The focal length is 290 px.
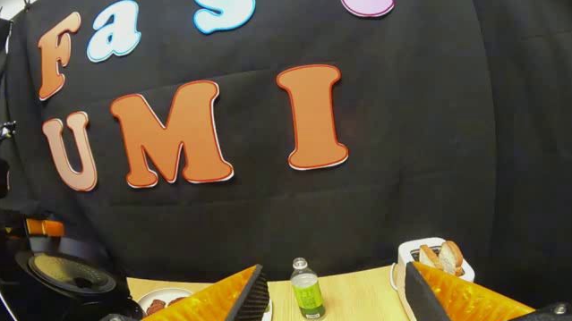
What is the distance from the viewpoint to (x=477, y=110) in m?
0.716

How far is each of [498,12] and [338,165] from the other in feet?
2.452

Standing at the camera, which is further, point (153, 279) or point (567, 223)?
point (153, 279)

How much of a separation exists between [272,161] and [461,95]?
0.600 m

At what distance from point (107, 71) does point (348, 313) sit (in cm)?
103.5

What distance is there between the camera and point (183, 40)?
71.8 cm

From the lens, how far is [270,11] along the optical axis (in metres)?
0.693

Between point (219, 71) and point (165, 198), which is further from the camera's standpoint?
point (165, 198)

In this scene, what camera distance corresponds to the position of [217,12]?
2.298 ft

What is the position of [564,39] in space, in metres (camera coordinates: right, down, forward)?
(0.690, -0.341, 0.394)

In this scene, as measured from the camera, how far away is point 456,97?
2.343 ft

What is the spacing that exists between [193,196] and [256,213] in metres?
0.194

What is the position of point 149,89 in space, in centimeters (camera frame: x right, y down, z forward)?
(-40.5, -22.1, 74.6)

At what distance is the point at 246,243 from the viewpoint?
2.769 feet

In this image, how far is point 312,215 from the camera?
81.5 centimetres

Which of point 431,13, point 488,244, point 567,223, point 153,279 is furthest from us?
point 153,279

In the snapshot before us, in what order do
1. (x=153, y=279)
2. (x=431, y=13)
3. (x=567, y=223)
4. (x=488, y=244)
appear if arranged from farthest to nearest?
(x=153, y=279)
(x=488, y=244)
(x=431, y=13)
(x=567, y=223)

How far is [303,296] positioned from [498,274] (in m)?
0.708

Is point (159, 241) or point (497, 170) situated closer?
point (497, 170)

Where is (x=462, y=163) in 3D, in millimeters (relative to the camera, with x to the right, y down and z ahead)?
(535, 18, 756)

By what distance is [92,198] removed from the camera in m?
0.875

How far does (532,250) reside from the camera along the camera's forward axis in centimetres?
58.0

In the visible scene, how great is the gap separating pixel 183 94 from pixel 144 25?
0.984ft
